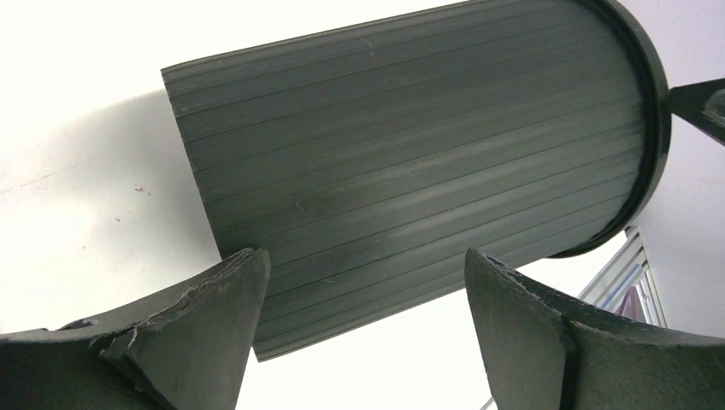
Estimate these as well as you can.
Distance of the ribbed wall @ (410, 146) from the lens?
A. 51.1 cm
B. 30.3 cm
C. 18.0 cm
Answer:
C.
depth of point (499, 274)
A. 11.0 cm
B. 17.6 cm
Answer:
A.
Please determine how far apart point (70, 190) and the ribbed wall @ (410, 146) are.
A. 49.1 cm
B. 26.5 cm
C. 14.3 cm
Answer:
B.
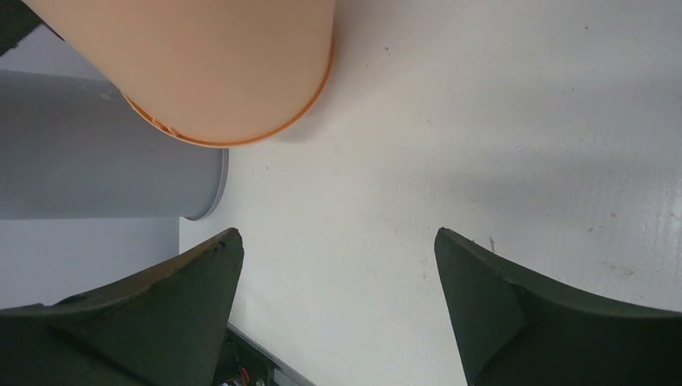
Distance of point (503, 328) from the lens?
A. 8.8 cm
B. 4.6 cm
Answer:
A.
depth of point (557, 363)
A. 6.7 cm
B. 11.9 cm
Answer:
A.
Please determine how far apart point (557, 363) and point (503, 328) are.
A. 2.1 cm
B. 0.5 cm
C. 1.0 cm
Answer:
A.
